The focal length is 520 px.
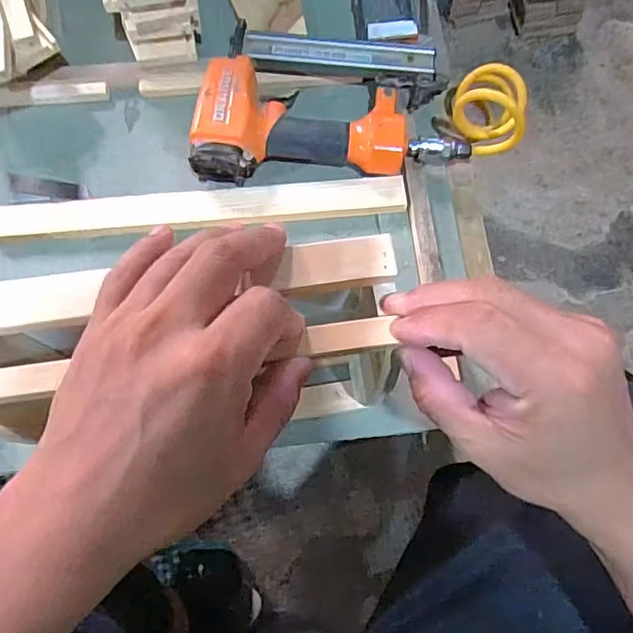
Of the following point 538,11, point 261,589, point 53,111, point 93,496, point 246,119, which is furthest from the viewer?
point 538,11

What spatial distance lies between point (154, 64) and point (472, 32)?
3.104 ft

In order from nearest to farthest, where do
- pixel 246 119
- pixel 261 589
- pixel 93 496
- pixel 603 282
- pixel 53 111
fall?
pixel 93 496, pixel 246 119, pixel 53 111, pixel 261 589, pixel 603 282

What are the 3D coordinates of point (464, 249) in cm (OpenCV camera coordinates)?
(14.3, -6.5, 50.5)

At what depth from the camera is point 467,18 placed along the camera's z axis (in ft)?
3.934

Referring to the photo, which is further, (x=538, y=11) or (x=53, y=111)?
(x=538, y=11)

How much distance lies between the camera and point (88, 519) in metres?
0.189

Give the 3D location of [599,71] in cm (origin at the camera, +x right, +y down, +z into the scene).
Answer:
(64.3, -55.6, 118.7)

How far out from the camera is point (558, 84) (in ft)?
3.806

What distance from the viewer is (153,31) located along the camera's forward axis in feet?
1.661

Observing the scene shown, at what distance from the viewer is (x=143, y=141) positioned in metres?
0.524

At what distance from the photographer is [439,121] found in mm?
545

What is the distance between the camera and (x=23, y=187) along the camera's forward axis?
0.505 metres

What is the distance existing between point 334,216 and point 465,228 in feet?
0.424

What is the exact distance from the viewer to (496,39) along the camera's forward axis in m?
1.192

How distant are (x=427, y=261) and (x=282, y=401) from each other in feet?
0.920

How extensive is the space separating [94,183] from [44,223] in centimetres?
6.2

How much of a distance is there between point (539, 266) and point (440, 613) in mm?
787

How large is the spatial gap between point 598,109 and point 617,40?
212 mm

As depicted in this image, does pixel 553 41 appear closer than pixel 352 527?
No

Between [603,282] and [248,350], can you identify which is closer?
[248,350]

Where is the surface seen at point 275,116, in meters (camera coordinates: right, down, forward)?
(-0.038, -0.186, 0.486)

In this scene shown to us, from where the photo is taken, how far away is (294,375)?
24.4 centimetres
